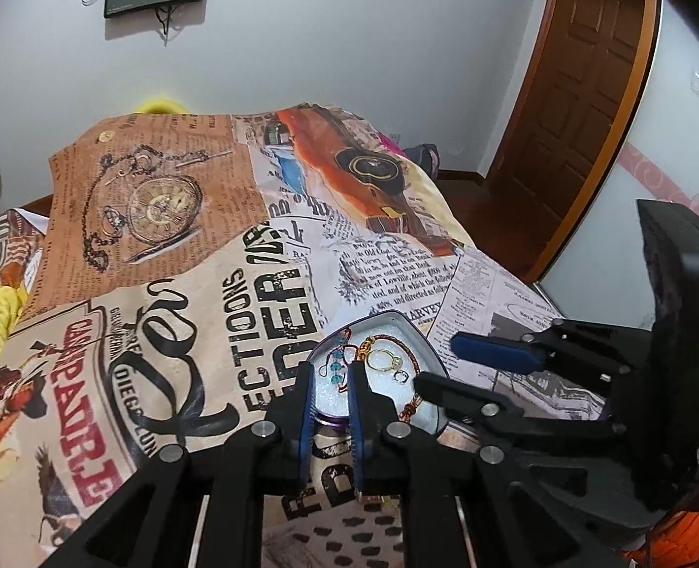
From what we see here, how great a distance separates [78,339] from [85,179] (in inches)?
11.84

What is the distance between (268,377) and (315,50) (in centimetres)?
136.5

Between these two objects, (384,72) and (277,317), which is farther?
(384,72)

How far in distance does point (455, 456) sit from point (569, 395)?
0.25 metres

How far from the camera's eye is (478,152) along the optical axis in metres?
1.91

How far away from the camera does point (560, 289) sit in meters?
1.08

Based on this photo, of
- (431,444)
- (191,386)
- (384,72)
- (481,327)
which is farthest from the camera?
(384,72)

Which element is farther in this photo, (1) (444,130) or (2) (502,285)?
(1) (444,130)

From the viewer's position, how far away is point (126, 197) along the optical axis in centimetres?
36.5

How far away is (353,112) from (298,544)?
158.9 cm

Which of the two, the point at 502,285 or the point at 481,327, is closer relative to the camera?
the point at 481,327

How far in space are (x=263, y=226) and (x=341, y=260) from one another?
0.408 ft

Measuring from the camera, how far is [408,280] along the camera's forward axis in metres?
0.29

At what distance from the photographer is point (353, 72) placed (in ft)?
3.86

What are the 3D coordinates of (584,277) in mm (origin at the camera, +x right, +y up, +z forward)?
(955, 38, 952)

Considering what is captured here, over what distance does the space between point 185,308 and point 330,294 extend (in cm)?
13.4

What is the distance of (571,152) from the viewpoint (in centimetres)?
130.4

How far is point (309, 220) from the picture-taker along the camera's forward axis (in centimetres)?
38.7

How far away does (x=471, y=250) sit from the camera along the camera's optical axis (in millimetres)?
363

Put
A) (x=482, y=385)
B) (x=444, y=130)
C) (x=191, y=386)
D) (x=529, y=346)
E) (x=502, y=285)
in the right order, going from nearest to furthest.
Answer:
1. (x=529, y=346)
2. (x=191, y=386)
3. (x=482, y=385)
4. (x=502, y=285)
5. (x=444, y=130)

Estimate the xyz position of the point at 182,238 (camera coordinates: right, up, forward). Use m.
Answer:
(-0.232, 0.065, 0.373)

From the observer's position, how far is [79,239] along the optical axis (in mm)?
324

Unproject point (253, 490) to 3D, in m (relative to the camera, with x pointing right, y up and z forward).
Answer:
(-0.020, -0.044, 0.051)
